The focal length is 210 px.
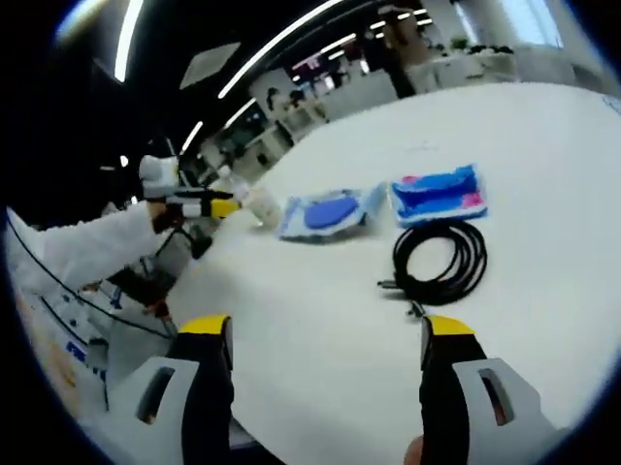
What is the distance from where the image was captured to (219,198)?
1.172 ft

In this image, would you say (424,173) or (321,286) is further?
(424,173)

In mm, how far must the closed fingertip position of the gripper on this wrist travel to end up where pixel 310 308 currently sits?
135

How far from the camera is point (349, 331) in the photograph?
19.9 centimetres

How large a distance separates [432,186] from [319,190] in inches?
11.01

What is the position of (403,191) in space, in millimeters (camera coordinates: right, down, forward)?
(116, -50, 276)

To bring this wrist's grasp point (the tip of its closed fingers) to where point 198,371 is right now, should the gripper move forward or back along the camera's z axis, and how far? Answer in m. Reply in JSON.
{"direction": "back", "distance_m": 0.075}

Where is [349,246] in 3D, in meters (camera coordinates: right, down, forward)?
(0.041, 0.030, 0.297)

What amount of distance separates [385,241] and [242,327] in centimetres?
25.5

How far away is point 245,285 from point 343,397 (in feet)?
0.913

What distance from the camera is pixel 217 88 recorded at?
3635mm

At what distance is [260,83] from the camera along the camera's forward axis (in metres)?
3.853

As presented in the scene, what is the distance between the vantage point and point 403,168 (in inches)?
14.75

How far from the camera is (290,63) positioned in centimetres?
354.5

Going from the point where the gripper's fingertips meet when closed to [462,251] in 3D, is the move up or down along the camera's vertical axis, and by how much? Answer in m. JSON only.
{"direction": "up", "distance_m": 0.028}

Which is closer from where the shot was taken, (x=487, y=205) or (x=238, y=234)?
(x=487, y=205)

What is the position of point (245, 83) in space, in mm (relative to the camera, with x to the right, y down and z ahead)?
(-1843, -3420, 3806)

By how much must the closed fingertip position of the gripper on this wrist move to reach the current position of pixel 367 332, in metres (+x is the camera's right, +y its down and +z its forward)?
(0.035, 0.055, 0.060)

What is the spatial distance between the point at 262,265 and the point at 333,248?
0.498ft

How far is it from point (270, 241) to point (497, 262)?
0.402 m

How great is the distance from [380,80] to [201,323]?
1202mm

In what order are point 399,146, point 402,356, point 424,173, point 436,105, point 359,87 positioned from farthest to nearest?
point 359,87
point 436,105
point 399,146
point 424,173
point 402,356

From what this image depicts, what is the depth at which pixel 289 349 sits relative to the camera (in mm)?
215

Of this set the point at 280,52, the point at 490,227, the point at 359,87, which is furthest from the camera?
the point at 280,52

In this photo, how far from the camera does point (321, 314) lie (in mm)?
235

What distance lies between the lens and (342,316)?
219 mm

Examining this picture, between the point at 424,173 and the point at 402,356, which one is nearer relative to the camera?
the point at 402,356
